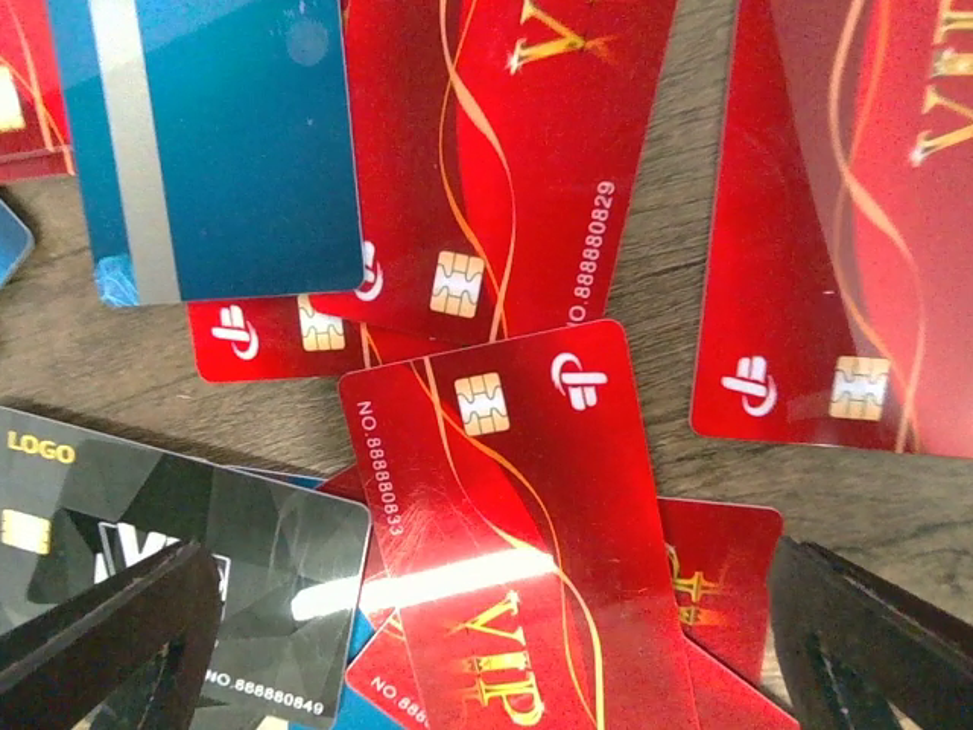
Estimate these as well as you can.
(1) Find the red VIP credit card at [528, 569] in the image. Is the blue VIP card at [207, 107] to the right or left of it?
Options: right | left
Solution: left
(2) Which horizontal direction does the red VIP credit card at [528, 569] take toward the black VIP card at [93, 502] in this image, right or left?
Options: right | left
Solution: left
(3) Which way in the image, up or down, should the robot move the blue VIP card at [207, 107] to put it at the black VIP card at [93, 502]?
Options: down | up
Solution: down
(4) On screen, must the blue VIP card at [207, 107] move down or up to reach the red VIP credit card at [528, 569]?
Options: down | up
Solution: down
